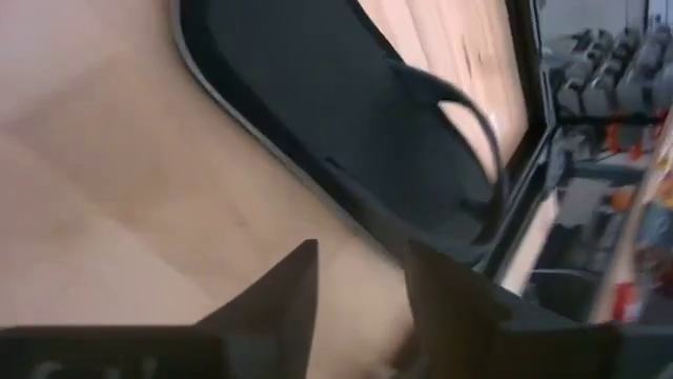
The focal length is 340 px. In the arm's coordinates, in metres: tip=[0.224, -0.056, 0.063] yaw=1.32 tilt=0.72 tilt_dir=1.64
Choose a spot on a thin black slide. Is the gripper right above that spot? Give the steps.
Thin black slide: pixel (296, 62)
Where the gripper would land: (258, 211)
Error right in the image ≈ 0.010 m
Error up in the image ≈ 0.067 m
Image right, in the arm's axes = (cos(yaw), sin(yaw)) = (cos(1.32), sin(1.32)) = (0.248, 0.969)
Image up, in the arm's axes = (-sin(yaw), cos(yaw)) = (-0.969, 0.248)
Move = error right × image right + error up × image up = 0.010 × (0.248, 0.969) + 0.067 × (-0.969, 0.248) = (-0.062, 0.026) m
Goal = tip + move = (0.224, -0.056) + (-0.062, 0.026) = (0.162, -0.030) m
Distance to move = √((-0.062)² + 0.026²) = 0.067 m
Lined up (within 0.02 m)? 0.067 ≥ 0.02, so no
